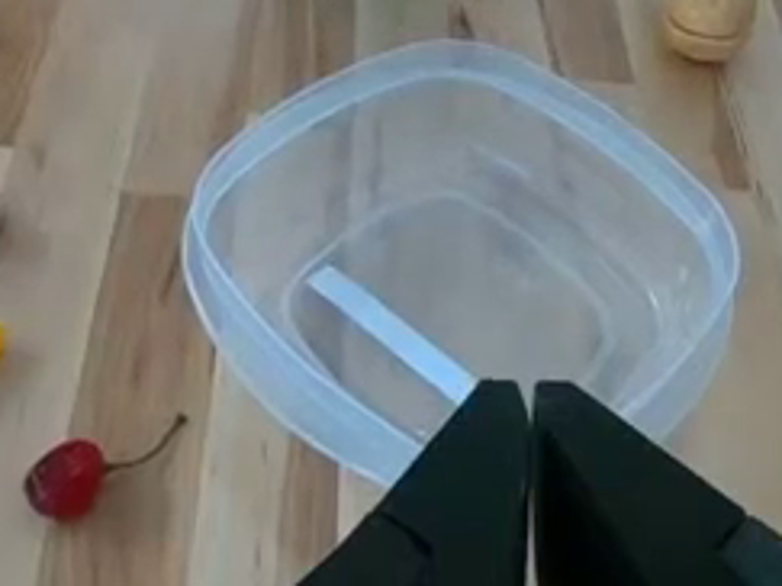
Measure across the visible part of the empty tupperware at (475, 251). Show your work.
True span ~ 21.1 cm
Endpoints: (195, 300), (721, 208)
Span in the image = sqrt((721 - 195)**2 + (300 - 208)**2) = 534 px
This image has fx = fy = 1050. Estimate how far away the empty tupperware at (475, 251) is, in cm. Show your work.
Depth = focal length * true span / span in the image = 1050 * 21.1 / 534 = 41.5 cm
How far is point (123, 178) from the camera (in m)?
0.411
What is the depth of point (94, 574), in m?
0.312
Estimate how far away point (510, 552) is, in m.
0.067
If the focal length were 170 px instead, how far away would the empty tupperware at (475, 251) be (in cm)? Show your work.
Depth = focal length * true span / span in the image = 170 * 21.1 / 534 = 6.7 cm
